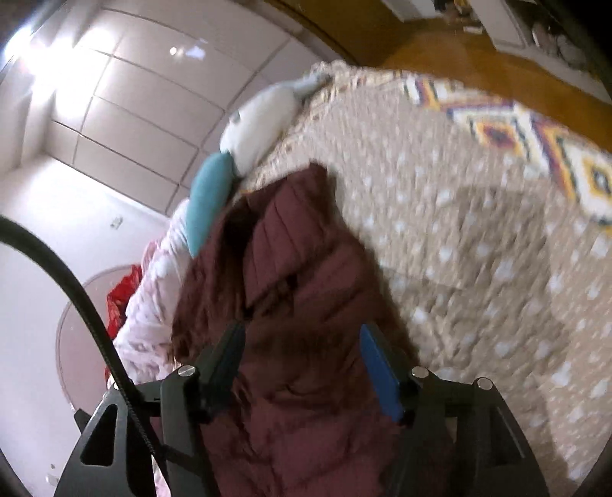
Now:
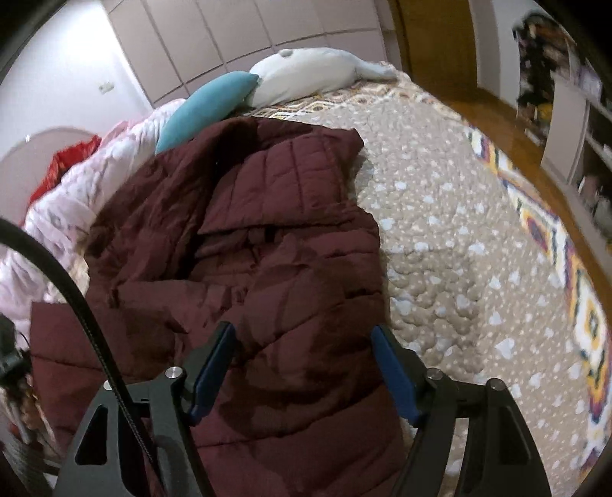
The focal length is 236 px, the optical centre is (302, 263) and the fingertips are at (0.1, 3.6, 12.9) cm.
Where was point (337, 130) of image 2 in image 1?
[300, 172]
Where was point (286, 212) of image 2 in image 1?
[291, 262]
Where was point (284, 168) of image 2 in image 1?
[276, 228]
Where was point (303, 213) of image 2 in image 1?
[301, 257]
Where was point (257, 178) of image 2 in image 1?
[265, 245]
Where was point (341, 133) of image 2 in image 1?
[303, 175]
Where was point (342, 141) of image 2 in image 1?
[307, 179]
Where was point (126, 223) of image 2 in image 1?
[196, 324]
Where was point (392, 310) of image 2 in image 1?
[392, 292]
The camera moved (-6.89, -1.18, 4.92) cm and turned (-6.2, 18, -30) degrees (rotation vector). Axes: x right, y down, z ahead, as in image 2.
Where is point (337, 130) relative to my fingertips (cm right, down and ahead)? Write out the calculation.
In image 1: (300, 172)
Lens distortion: noticeable, but triangulation still works here
Without the rotation = (300, 172) rotated by (6.2, -18, 30) degrees = (282, 132)
Shift in x = 282 − 337 = -55 px
Pixels from centre = 282 − 302 = -20 px
Depth = (focal length × move right − pixels from centre × move ahead) / shift = (236 × (-6.89) − (-20) × 4.92) / (-55) = (-1626.04 − (-98.4)) / (-55) = -1527.64 / (-55) = 27.8 cm
Right of the camera ≈ 4.7 cm
Down from the camera ≈ -17.9 cm
From the fingertips = (right, down, depth) − fingertips = (4.7, -17.9, 27.8) − (0.1, 3.6, 12.9) = (4.6, -21.5, 14.9) cm
Would closing now pinch that exact spot? no
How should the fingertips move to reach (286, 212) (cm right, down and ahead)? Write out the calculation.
In image 1: (291, 262)
Lens distortion: small
Without the rotation = (291, 262) rotated by (6.2, -18, 30) degrees = (225, 211)
Shift in x = 225 − 286 = -61 px
Pixels from centre = 225 − 302 = -77 px
Depth = (focal length × move right − pixels from centre × move ahead) / shift = (236 × (-6.89) − (-77) × 4.92) / (-61) = (-1626.04 − (-378.84)) / (-61) = -1247.2 / (-61) = 20.4 cm
Right of the camera = (x − centre x) × depth / focal length = (286 − 302) × 20.4 / 236 = -1.4 cm
Down from the camera = (y − centre y) × depth / focal length = (212 − 263) × 20.4 / 236 = -4.4 cm
From the fingertips = (right, down, depth) − fingertips = (-1.4, -4.4, 20.4) − (0.1, 3.6, 12.9) = (-1.5, -8.0, 7.5) cm
Would closing now pinch that exact spot? no
